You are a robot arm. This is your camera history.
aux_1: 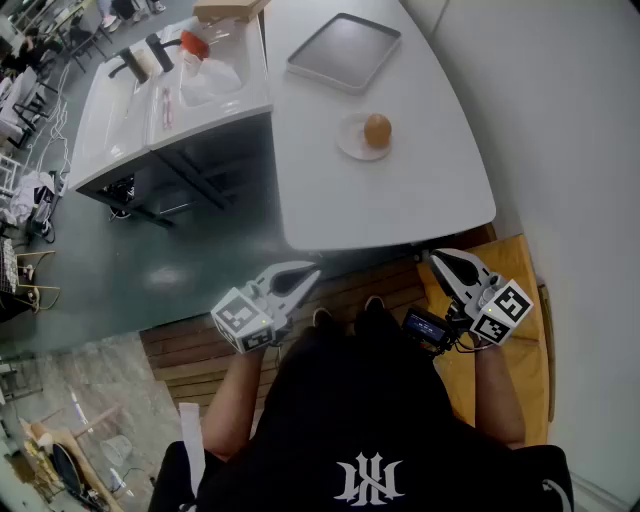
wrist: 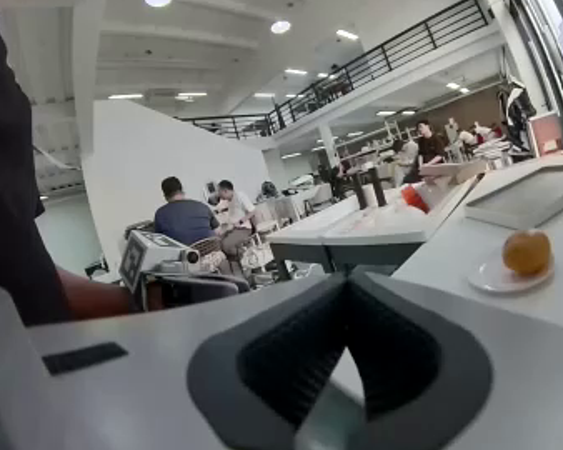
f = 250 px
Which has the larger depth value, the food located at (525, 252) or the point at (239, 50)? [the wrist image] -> The point at (239, 50).
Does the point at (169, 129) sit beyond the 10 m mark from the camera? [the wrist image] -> No.
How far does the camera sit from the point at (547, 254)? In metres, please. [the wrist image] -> About 0.25 m.
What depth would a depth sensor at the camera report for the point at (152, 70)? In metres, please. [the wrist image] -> About 5.41 m.
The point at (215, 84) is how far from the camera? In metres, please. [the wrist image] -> About 6.30 m.
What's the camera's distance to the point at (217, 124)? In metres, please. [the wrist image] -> About 6.30 m.
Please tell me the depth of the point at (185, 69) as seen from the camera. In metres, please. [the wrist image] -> About 5.69 m.
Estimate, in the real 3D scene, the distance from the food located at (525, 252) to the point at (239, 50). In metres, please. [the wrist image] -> About 7.12 m.
